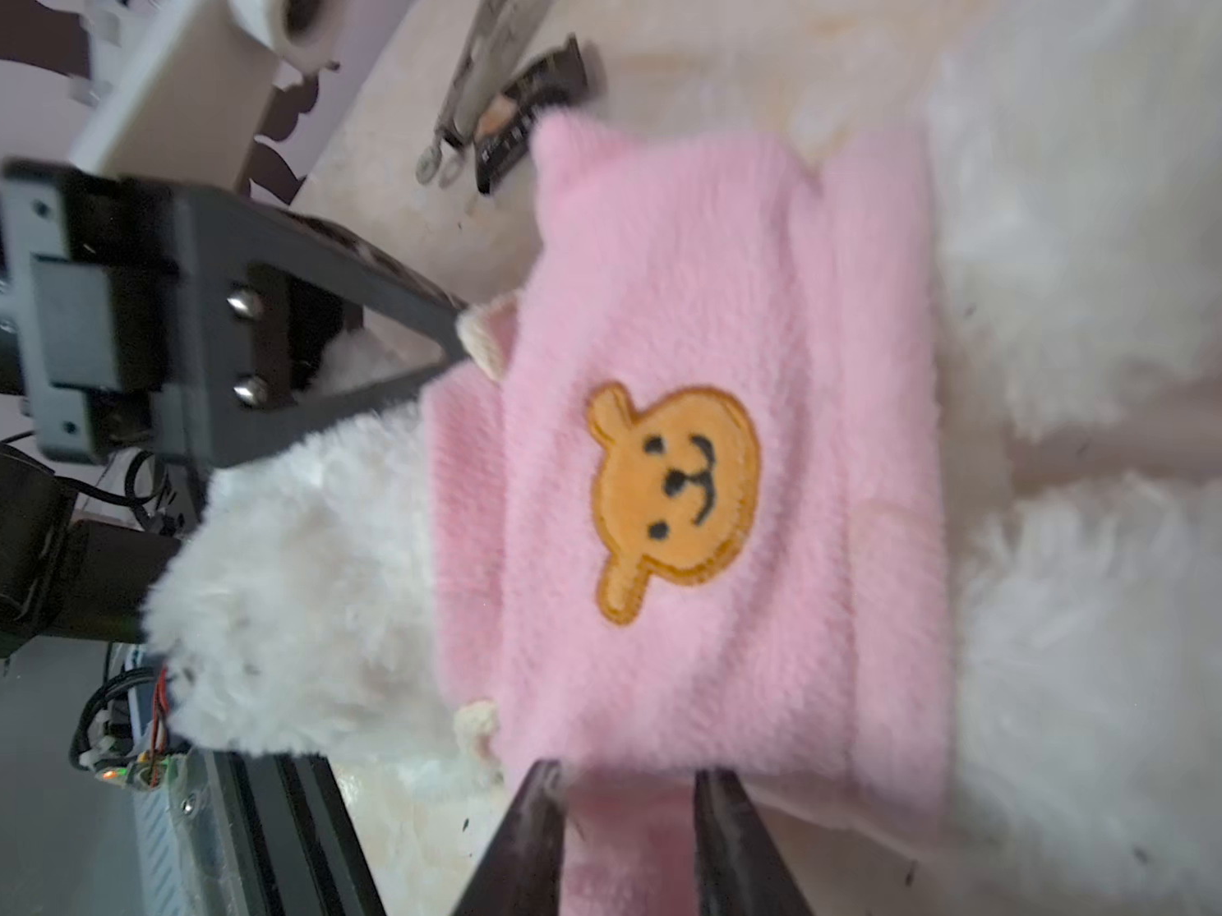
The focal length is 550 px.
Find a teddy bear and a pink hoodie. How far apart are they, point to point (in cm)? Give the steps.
Teddy bear: at (1215, 121), depth: about 6.3 cm
Pink hoodie: at (694, 604), depth: about 9.3 cm
Difference across the image: about 8.1 cm
Depth difference = 9.3 - 6.3 = 3.0 cm
Distance = sqrt(difference across the image^2 + depth difference^2) = sqrt(8.1^2 + 3.0^2) = 8.6 cm
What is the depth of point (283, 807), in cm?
24.9
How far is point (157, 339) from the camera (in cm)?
13.8
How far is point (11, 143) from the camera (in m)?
0.44
